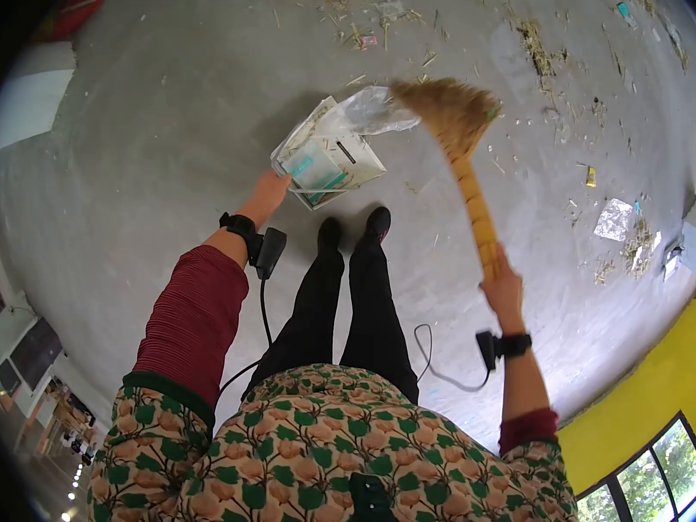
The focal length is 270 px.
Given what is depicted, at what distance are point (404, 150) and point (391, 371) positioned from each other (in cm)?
77.4

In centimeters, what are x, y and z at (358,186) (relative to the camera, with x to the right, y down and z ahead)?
(3.8, -27.7, 96.5)

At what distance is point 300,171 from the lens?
95.4 centimetres

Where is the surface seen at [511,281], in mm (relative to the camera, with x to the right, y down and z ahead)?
(269, 33, 383)

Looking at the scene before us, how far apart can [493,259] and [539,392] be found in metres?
0.25

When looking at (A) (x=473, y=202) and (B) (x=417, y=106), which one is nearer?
(A) (x=473, y=202)

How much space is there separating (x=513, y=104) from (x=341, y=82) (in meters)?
0.69

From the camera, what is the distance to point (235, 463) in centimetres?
13.5

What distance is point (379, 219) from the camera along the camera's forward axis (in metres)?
1.01

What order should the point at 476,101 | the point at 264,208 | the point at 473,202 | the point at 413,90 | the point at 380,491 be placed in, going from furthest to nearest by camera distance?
1. the point at 413,90
2. the point at 476,101
3. the point at 473,202
4. the point at 264,208
5. the point at 380,491

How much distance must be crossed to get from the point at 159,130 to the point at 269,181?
971 millimetres

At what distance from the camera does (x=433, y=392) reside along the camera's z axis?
154.1 cm

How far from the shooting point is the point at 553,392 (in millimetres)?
1505

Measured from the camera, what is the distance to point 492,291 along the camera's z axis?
38.9cm

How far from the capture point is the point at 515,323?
345 millimetres

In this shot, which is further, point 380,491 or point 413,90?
point 413,90

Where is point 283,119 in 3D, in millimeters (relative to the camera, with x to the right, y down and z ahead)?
(-243, -513, 857)

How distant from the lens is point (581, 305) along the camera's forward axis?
3.895 feet

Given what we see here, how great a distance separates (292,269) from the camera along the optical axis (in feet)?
3.67

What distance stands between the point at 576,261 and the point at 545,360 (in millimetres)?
719

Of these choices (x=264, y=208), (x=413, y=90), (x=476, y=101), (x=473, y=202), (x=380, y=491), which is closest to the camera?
(x=380, y=491)

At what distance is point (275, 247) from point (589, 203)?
1.48 metres
